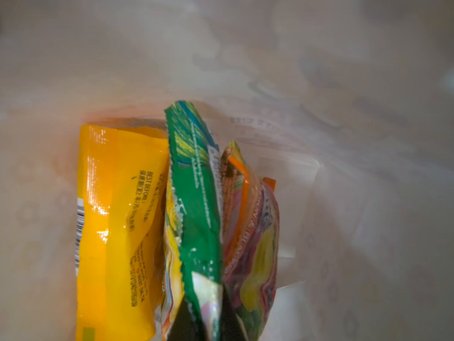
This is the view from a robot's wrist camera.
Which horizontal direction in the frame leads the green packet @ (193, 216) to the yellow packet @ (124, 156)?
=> Left
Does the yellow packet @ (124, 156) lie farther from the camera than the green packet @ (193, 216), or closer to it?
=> Farther
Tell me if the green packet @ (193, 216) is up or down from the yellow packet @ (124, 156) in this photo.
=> Down
